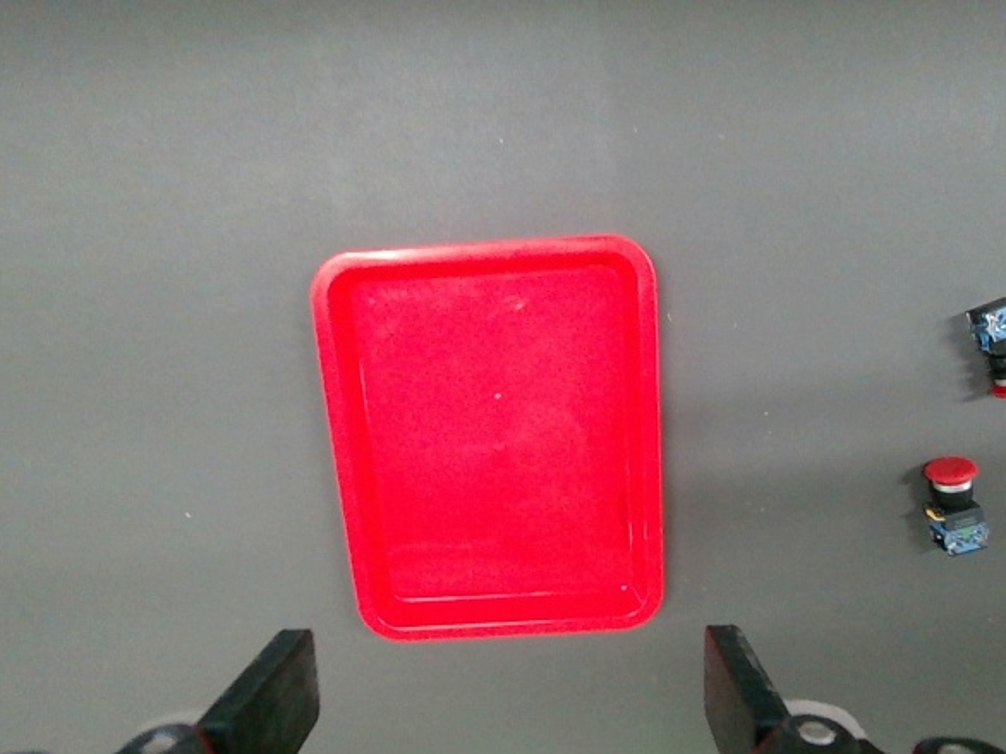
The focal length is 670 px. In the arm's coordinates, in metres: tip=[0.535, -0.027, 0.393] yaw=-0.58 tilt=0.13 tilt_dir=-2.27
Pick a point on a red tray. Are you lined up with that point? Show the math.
Red tray: pixel (490, 370)
Going straight down, the gripper lands at: (549, 390)
Offset right in the image: about -0.048 m
Offset up in the image: about 0.017 m
Image right, in the arm's axes = (cos(yaw), sin(yaw)) = (cos(-0.58), sin(-0.58)) = (0.836, -0.548)
Image up, in the arm's axes = (-sin(yaw), cos(yaw)) = (0.548, 0.836)
Move = offset right * image right + offset up * image up = -0.048 * (0.836, -0.548) + 0.017 * (0.548, 0.836) = (-0.031, 0.041) m
New position = tip + move = (0.535, -0.027) + (-0.031, 0.041) = (0.504, 0.014) m
Distance to move = sqrt((-0.031)^2 + 0.041^2) = 0.051 m
Lined up (within 0.02 m)? 0.051 >= 0.02, so no
